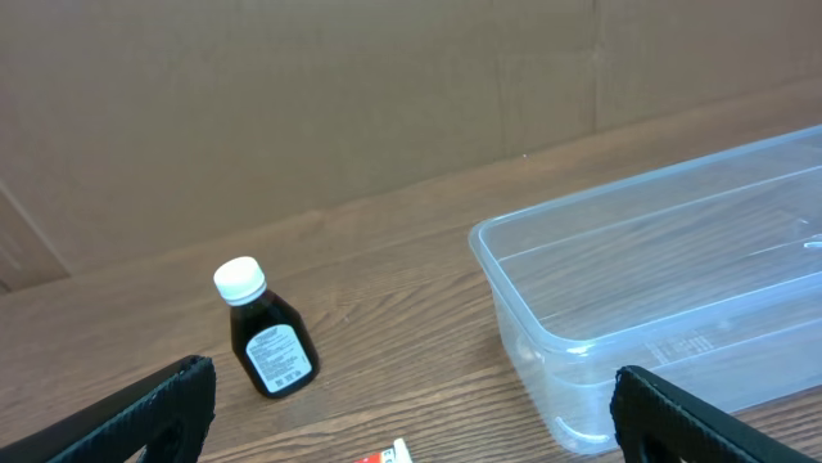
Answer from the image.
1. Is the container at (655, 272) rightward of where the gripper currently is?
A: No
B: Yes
B
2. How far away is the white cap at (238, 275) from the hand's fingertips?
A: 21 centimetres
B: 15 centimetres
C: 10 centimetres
A
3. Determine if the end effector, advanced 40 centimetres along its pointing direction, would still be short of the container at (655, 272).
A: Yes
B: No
B
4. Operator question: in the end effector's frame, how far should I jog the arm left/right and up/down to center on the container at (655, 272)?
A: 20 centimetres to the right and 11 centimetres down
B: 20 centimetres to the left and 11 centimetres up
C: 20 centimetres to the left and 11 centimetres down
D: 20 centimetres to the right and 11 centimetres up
A
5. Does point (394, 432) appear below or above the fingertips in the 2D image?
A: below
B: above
A
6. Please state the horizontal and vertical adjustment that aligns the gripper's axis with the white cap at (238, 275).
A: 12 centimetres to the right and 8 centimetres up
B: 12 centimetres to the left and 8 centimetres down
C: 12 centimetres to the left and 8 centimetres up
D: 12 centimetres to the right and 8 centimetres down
B
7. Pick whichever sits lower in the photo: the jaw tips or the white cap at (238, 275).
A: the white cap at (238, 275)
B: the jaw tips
B
